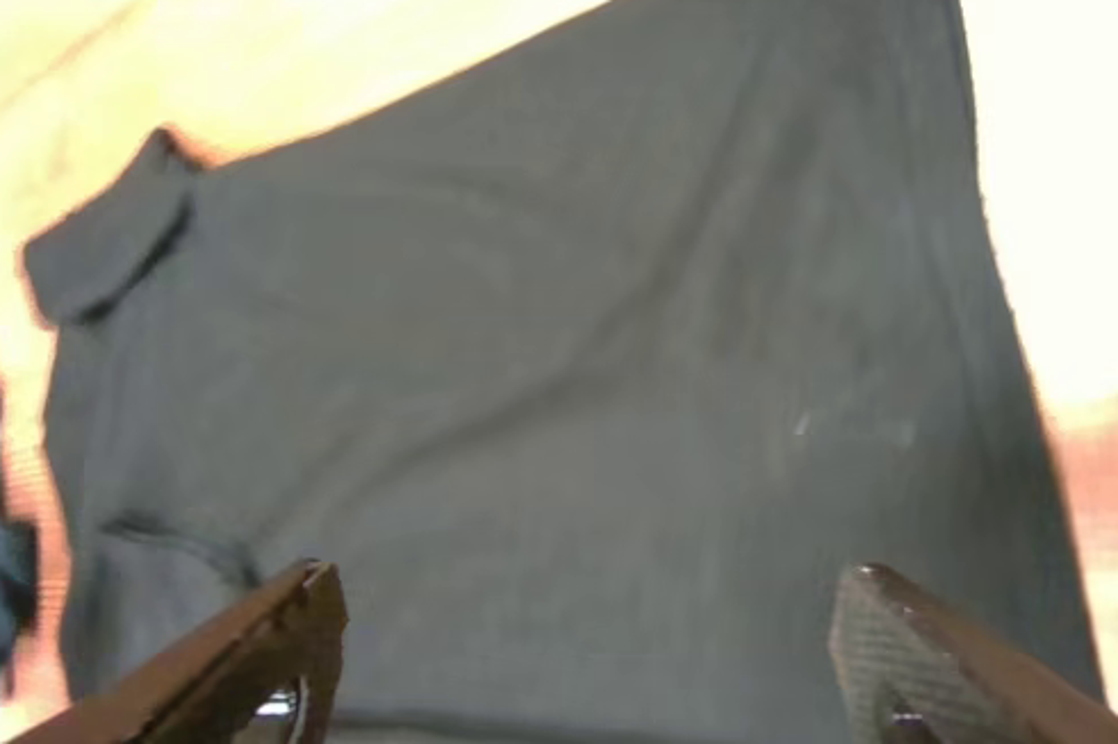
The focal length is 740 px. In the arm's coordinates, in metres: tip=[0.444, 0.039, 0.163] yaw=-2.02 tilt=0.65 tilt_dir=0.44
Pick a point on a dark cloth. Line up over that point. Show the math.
Dark cloth: pixel (552, 349)
Where the gripper would land: (854, 422)
Error right in the picture ≈ -0.120 m
Error up in the picture ≈ 0.020 m
Picture right, in the arm's axes = (cos(yaw), sin(yaw)) = (cos(-2.02), sin(-2.02)) = (-0.434, -0.901)
Picture up, in the arm's axes = (-sin(yaw), cos(yaw)) = (0.901, -0.434)
Move = error right · picture right + error up · picture up = -0.120 · (-0.434, -0.901) + 0.020 · (0.901, -0.434) = (0.070, 0.099) m
Goal = tip + move = (0.444, 0.039) + (0.070, 0.099) = (0.514, 0.138) m
Distance to move = √(0.070² + 0.099²) = 0.121 m
Lined up to begin with (within 0.02 m)? 0.121 ≥ 0.02, so no
